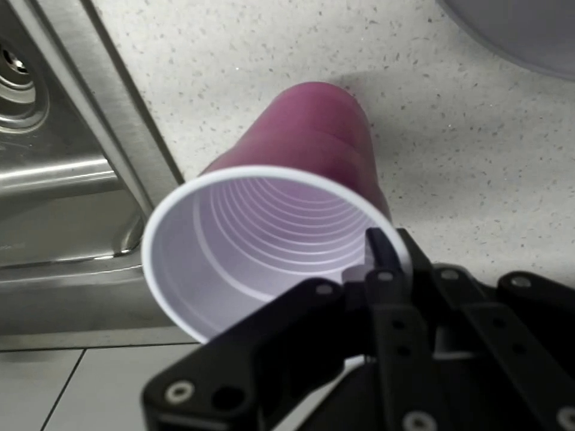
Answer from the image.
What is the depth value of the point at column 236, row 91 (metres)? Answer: Looks like 0.266 m.
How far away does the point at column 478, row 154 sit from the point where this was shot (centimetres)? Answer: Maybe 27.3 cm.
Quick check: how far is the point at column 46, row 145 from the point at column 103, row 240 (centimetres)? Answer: Close to 14.4 cm.
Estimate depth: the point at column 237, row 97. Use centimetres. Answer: Estimated at 26.9 cm.
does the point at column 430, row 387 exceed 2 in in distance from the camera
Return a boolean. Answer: true
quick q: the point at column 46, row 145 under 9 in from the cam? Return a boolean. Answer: false
